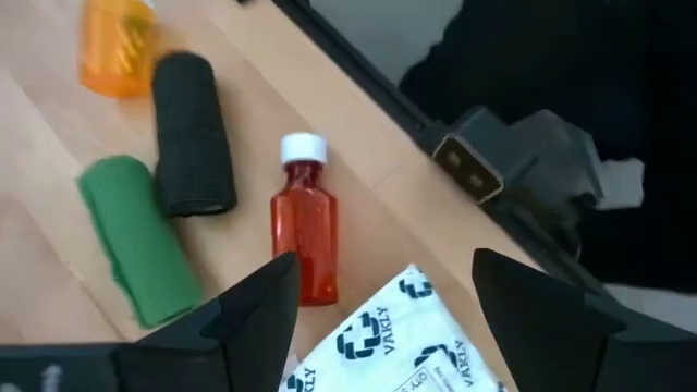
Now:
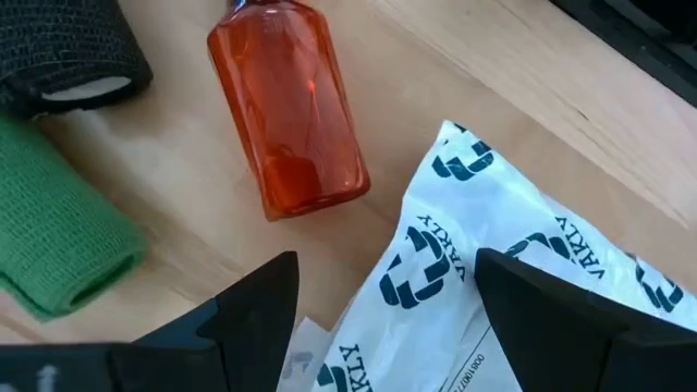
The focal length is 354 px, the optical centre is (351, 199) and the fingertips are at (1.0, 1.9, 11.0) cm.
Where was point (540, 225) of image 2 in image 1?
[446, 341]
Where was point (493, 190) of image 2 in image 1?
[426, 311]
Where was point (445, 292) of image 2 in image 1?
[373, 358]
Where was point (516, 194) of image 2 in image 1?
[438, 318]
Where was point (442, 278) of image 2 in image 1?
[373, 348]
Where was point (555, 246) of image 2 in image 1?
[451, 357]
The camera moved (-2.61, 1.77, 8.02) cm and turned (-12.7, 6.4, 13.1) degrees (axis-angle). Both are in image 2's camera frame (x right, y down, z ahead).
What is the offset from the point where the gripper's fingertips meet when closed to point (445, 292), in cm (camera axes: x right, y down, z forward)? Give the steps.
In image 1: (373, 358)
Lens distortion: small
With the camera's turn undone = (373, 358) rotated by (12.7, -6.4, -13.1) degrees = (358, 267)
Parallax in x = 358 − 445 = -87 px
Pixels from centre = 358 − 351 = 7 px
Depth = (focal length × move right − pixels from centre × move ahead) / parallax = (354 × (-2.61) − 7 × 8.02) / (-87) = (-923.94 − 56.14) / (-87) = -980.08 / (-87) = 11.3 cm
Right of the camera = (x − centre x) × depth / focal length = (445 − 351) × 11.3 / 354 = 3.0 cm
Down from the camera = (y − centre y) × depth / focal length = (292 − 199) × 11.3 / 354 = 3.0 cm
From the fingertips = (right, down, depth) − fingertips = (3.0, 3.0, 11.3) − (1.0, 1.9, 11.0) = (2.0, 1.1, 0.3) cm
Between the fingers? maybe
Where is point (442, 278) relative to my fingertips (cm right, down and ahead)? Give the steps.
In image 1: (373, 348)
Lens distortion: small
With the camera's turn undone = (373, 348) rotated by (12.7, -6.4, -13.1) degrees = (356, 259)
Parallax in x = 356 − 442 = -86 px
Pixels from centre = 356 − 351 = 5 px
Depth = (focal length × move right − pixels from centre × move ahead) / parallax = (354 × (-2.61) − 5 × 8.02) / (-86) = (-923.94 − 40.1) / (-86) = -964.04 / (-86) = 11.2 cm
Right of the camera = (x − centre x) × depth / focal length = (442 − 351) × 11.2 / 354 = 2.9 cm
Down from the camera = (y − centre y) × depth / focal length = (278 − 199) × 11.2 / 354 = 2.5 cm
From the fingertips = (right, down, depth) − fingertips = (2.9, 2.5, 11.2) − (1.0, 1.9, 11.0) = (1.9, 0.6, 0.2) cm
Between the fingers? yes
